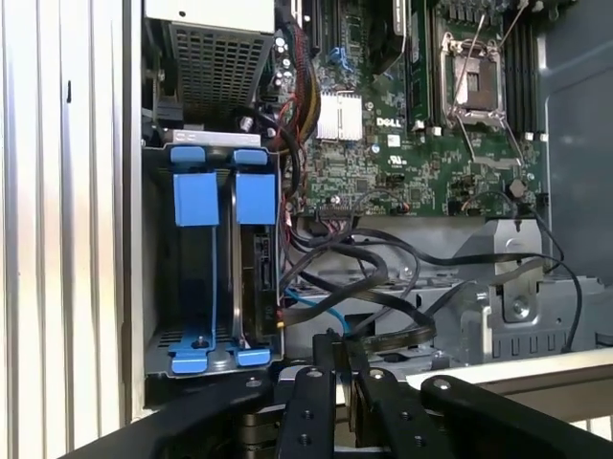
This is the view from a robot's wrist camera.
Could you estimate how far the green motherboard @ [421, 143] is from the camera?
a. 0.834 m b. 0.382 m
b
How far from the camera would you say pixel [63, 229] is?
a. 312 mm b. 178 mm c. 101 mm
a
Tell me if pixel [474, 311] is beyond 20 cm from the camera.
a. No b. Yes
b
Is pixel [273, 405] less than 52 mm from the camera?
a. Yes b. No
b
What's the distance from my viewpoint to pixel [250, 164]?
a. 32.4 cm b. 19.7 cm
b
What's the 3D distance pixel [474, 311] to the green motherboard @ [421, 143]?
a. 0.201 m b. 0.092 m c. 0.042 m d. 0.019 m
a
